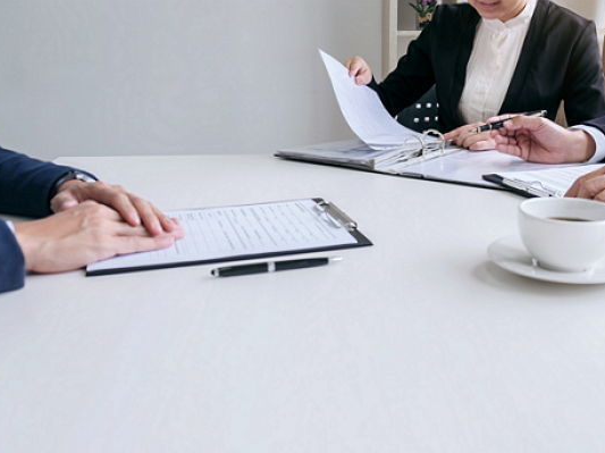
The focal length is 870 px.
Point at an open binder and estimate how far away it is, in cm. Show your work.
Location: (416, 160)
Opposite edges: (277, 151), (549, 167)
Apparent span = sqrt((549 - 277)**2 + (167 - 151)**2) = 272 px
Real span ~ 44.1 cm
Distance = focal length * real span / apparent span = 870 * 44.1 / 272 = 141.1 cm
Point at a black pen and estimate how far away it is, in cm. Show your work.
Location: (272, 266)
Opposite edges: (211, 273), (342, 259)
Apparent span = sqrt((342 - 211)**2 + (273 - 259)**2) = 132 px
Real span ~ 13.5 cm
Distance = focal length * real span / apparent span = 870 * 13.5 / 132 = 89.0 cm
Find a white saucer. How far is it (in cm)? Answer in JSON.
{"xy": [596, 275], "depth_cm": 84.9}
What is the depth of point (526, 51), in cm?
184.1
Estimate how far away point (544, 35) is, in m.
1.832
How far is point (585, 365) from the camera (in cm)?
73.8
